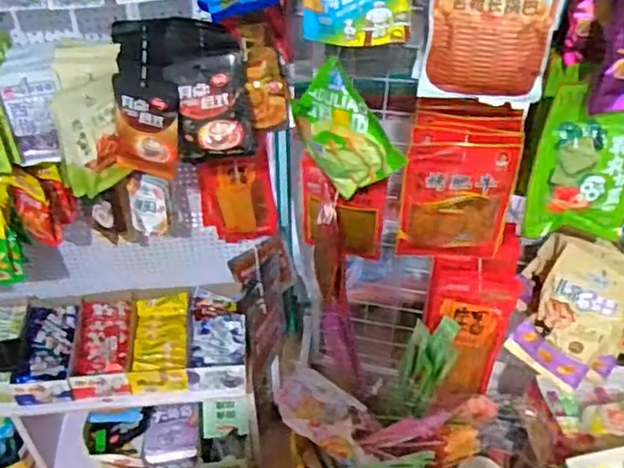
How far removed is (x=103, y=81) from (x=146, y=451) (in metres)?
0.81

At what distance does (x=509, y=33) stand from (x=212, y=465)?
3.401ft

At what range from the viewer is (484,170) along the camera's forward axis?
1016 mm

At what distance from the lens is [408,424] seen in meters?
1.17

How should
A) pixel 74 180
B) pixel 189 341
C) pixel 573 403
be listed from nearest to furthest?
1. pixel 74 180
2. pixel 573 403
3. pixel 189 341

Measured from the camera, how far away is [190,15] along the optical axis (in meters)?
1.02

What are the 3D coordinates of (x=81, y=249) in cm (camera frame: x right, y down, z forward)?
(-50.8, 3.4, 135.3)

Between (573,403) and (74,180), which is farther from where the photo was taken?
(573,403)

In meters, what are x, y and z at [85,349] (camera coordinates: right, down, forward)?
(-0.490, 0.247, 1.334)

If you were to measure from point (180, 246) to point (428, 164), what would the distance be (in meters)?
0.61

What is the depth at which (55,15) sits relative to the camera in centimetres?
100.0

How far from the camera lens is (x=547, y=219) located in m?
1.00

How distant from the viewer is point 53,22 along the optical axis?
39.49 inches

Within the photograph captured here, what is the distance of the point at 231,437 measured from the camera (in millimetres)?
1401

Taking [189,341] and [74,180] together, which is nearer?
[74,180]

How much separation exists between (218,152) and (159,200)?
0.19 meters

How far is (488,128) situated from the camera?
105.9 centimetres

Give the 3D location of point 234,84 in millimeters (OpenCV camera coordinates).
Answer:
(-117, -219, 924)

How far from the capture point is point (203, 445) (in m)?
1.39

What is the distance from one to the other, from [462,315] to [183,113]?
2.086 ft

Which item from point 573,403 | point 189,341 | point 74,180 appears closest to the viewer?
point 74,180

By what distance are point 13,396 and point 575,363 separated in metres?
1.06
